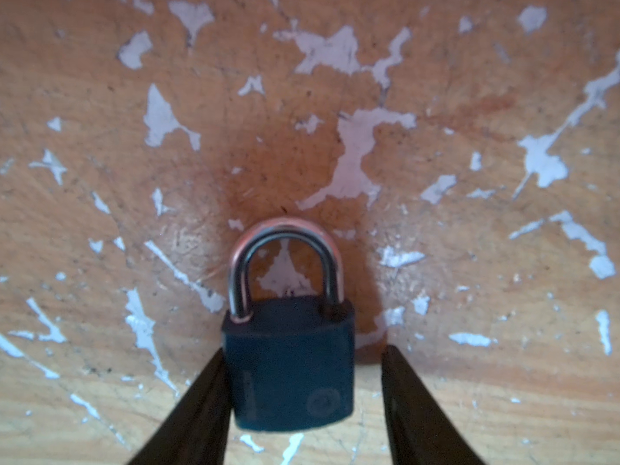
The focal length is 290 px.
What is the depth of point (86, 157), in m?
0.076
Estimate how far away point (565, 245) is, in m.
0.090
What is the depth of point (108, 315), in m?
0.090
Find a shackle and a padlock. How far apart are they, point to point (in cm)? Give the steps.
Shackle: pixel (285, 226), depth ≈ 7.9 cm
Padlock: pixel (288, 339), depth ≈ 7.9 cm
Offset across the image ≈ 2.8 cm
Depth offset = 7.9 - 7.9 = 0.0 cm
Straight-line distance = √(offset across the image² + depth offset²) = √(2.8² + 0.0²) = 2.8 cm
